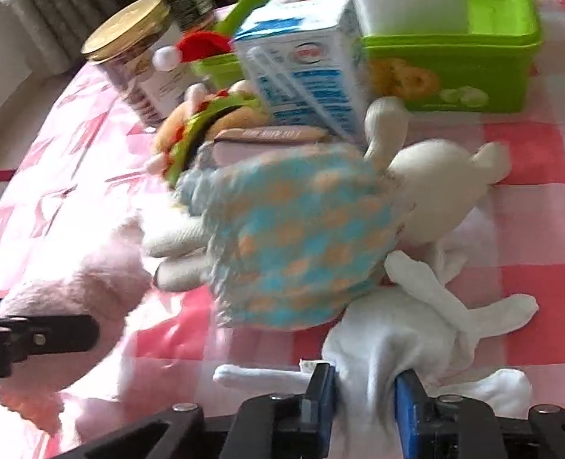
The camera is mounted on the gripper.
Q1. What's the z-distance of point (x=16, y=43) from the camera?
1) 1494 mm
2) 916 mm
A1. 1

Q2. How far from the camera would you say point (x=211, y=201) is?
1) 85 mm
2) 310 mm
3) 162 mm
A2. 3

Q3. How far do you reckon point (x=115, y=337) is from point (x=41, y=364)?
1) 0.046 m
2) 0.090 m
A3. 1

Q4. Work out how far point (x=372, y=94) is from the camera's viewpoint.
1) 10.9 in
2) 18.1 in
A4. 1

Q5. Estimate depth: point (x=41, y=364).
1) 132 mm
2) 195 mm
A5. 2

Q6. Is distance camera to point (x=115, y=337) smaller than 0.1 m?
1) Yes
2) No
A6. 2

